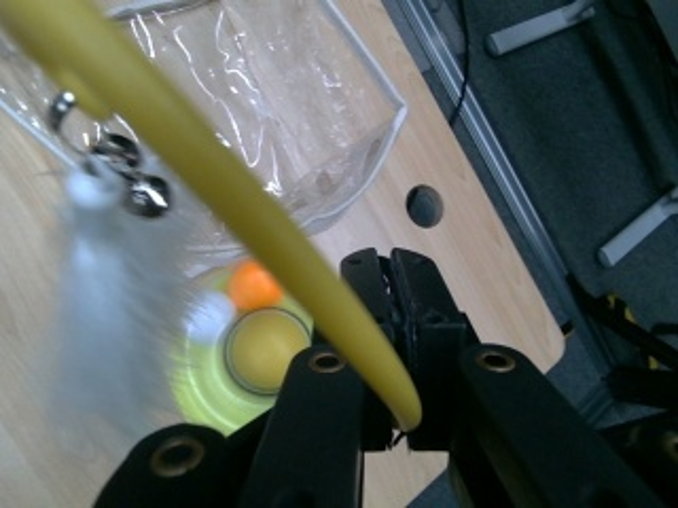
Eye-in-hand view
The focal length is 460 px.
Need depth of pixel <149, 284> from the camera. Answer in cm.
~40.4 cm
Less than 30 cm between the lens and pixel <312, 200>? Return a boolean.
false
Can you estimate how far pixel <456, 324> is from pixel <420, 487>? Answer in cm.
~45.5 cm
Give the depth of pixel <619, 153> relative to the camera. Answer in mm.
~1579 mm
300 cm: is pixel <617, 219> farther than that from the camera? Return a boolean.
false
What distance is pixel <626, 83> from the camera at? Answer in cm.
~163.2 cm
